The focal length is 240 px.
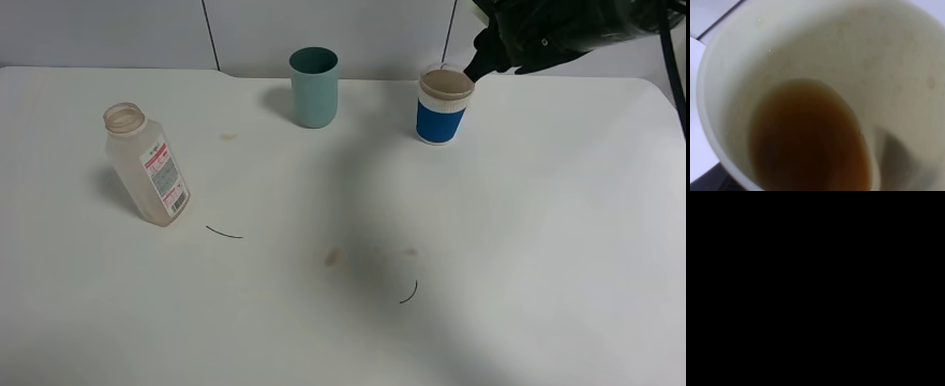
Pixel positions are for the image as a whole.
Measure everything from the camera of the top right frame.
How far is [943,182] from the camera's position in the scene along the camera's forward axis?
0.298 ft

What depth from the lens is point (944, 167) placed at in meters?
0.091

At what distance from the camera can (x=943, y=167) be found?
9.1 cm
